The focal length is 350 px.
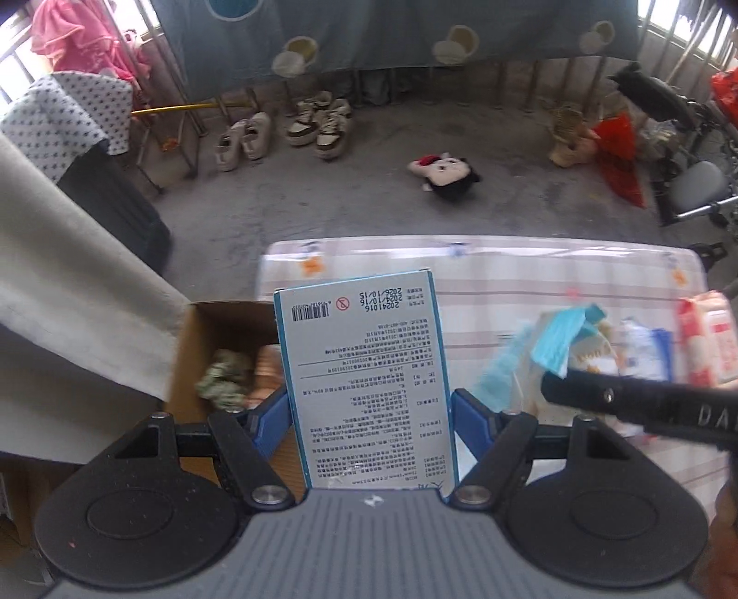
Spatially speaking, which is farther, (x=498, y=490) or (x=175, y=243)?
(x=175, y=243)

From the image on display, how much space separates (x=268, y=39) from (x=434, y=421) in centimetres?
139.7

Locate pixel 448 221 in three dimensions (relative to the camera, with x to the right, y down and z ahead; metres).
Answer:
(0.237, -0.289, 1.018)

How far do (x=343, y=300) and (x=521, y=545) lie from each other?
0.348ft

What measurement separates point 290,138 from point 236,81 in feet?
1.229

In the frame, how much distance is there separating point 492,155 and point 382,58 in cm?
55.4

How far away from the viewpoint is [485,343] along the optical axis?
1.436 feet

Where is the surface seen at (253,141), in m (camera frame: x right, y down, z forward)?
(-0.456, -0.679, 1.166)

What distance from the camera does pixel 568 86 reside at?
108.4 centimetres

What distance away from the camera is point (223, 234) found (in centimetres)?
109.1

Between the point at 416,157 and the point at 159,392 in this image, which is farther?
the point at 416,157

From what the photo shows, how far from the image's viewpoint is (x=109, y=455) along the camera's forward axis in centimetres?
6.3

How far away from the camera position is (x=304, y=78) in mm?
1169

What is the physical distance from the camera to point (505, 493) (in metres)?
0.063

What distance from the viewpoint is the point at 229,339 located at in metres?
0.464

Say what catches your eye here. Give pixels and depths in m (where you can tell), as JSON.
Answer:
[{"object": "plush doll", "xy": [445, 178], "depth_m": 0.966}, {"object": "open cardboard box", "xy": [217, 332], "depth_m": 0.437}, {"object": "pale cloth", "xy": [69, 295]}, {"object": "table", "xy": [485, 267], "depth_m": 0.475}]

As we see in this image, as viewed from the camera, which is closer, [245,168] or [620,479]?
[620,479]

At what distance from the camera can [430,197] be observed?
1058 millimetres
